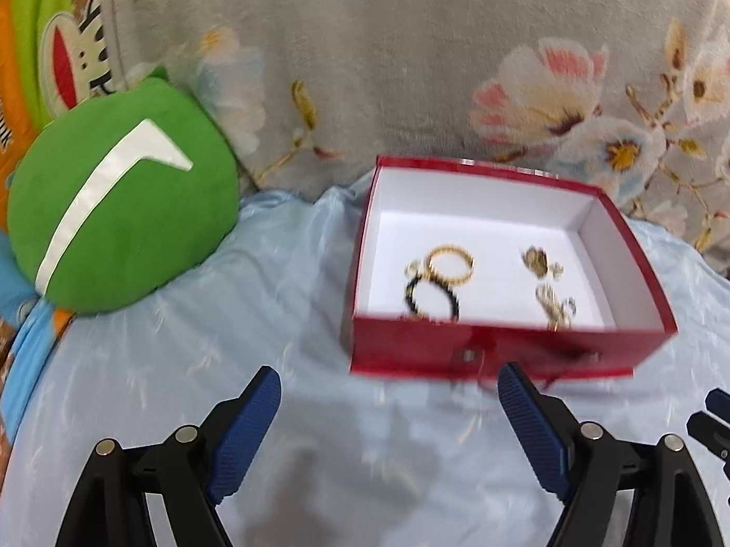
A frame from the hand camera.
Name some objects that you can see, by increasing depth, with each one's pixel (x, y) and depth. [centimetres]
- gold earring: [536, 259]; 38.7 cm
- red and white box: [521, 230]; 43.9 cm

